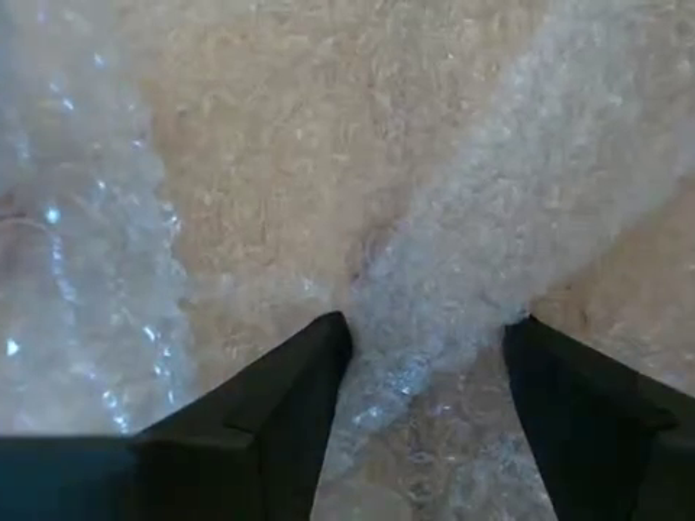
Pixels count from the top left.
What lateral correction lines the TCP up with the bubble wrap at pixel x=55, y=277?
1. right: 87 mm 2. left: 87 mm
2. left: 87 mm
